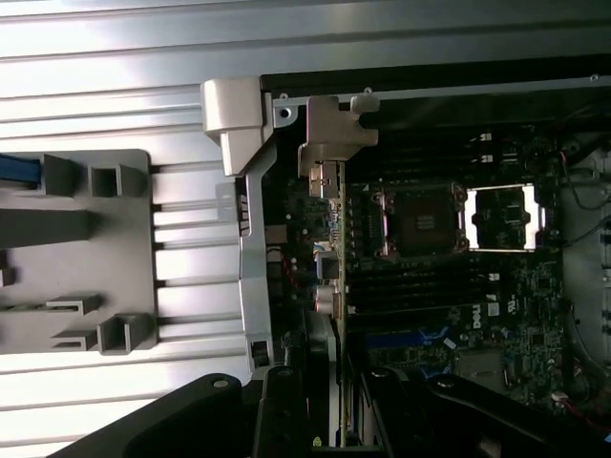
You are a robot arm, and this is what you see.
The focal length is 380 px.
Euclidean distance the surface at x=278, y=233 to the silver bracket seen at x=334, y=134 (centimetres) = 22
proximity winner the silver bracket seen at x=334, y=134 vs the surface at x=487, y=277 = silver bracket seen at x=334, y=134
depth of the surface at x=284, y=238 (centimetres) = 34
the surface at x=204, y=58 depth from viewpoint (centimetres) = 38
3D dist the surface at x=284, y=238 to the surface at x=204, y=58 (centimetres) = 20
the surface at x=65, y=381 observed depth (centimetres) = 40
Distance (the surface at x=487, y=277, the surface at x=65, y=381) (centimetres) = 45
